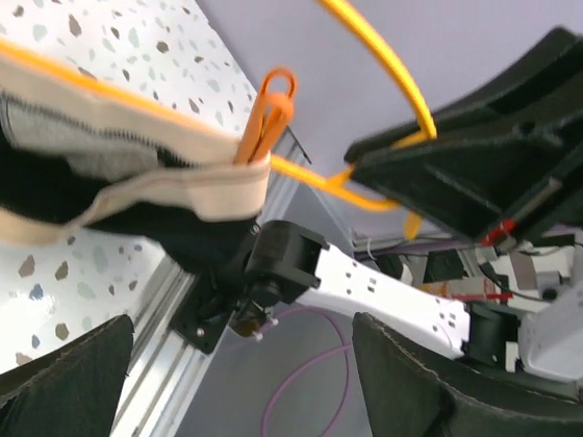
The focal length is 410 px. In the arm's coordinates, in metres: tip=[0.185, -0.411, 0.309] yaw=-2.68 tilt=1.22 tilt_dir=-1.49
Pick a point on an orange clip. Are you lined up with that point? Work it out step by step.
Orange clip: at (272, 113)
Where the gripper would land if lowered straight down: (5, 331)
Offset right in the image: about 0.022 m
Offset up in the image: about 0.096 m
Image right, in the arm's axes = (cos(yaw), sin(yaw)) = (cos(-2.68), sin(-2.68)) = (-0.895, -0.445)
Image up, in the arm's axes = (-sin(yaw), cos(yaw)) = (0.445, -0.895)
Move = offset right * image right + offset up * image up = 0.022 * (-0.895, -0.445) + 0.096 * (0.445, -0.895) = (0.023, -0.096) m
Target = tip + move = (0.185, -0.411) + (0.023, -0.096) = (0.208, -0.507) m
Distance to move = sqrt(0.023^2 + (-0.096)^2) = 0.099 m
Lined up (within 0.02 m)? 0.099 >= 0.02, so no
